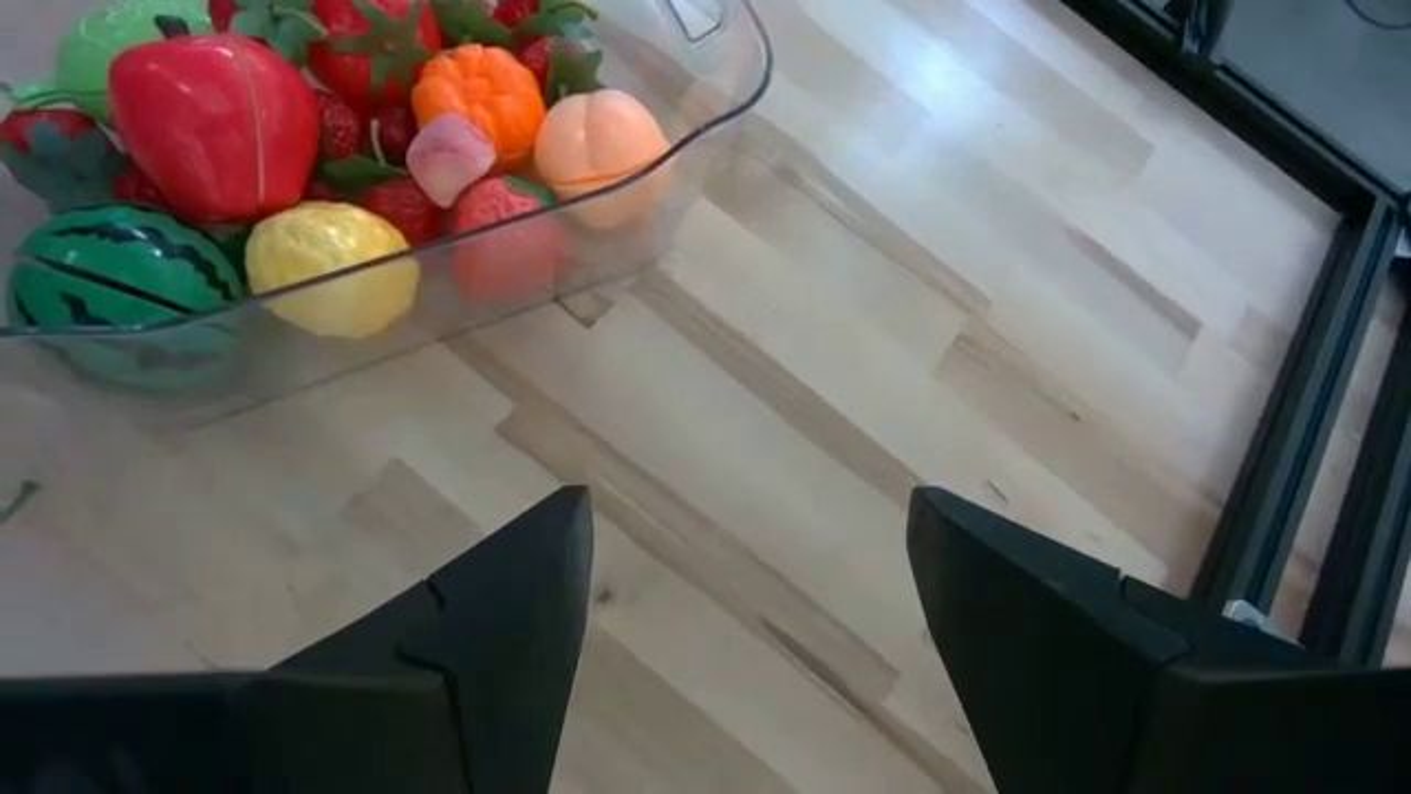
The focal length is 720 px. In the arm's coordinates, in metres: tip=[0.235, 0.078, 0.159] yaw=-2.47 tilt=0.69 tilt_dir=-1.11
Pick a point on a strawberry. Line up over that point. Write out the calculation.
Strawberry: at (340, 144)
Going straight down, the gripper lands at: (652, 583)
Error right in the image ≈ -0.126 m
Error up in the image ≈ 0.158 m
Image right, in the arm's axes = (cos(yaw), sin(yaw)) = (cos(-2.47), sin(-2.47)) = (-0.783, -0.622)
Image up, in the arm's axes = (-sin(yaw), cos(yaw)) = (0.622, -0.783)
Move = error right × image right + error up × image up = -0.126 × (-0.783, -0.622) + 0.158 × (0.622, -0.783) = (0.197, -0.045) m
New position = tip + move = (0.235, 0.078) + (0.197, -0.045) = (0.432, 0.033) m
Distance to move = √(0.197² + (-0.045)²) = 0.202 m
Lined up already (within 0.02 m)? 0.202 ≥ 0.02, so no
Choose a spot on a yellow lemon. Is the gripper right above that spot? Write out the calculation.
Yellow lemon: at (320, 239)
Going straight down, the gripper lands at: (652, 583)
Error right in the image ≈ -0.118 m
Error up in the image ≈ 0.105 m
Image right, in the arm's axes = (cos(yaw), sin(yaw)) = (cos(-2.47), sin(-2.47)) = (-0.783, -0.622)
Image up, in the arm's axes = (-sin(yaw), cos(yaw)) = (0.622, -0.783)
Move = error right × image right + error up × image up = -0.118 × (-0.783, -0.622) + 0.105 × (0.622, -0.783) = (0.158, -0.009) m
New position = tip + move = (0.235, 0.078) + (0.158, -0.009) = (0.393, 0.069) m
Distance to move = √(0.158² + (-0.009)²) = 0.158 m
Lined up (within 0.02 m)? 0.158 ≥ 0.02, so no
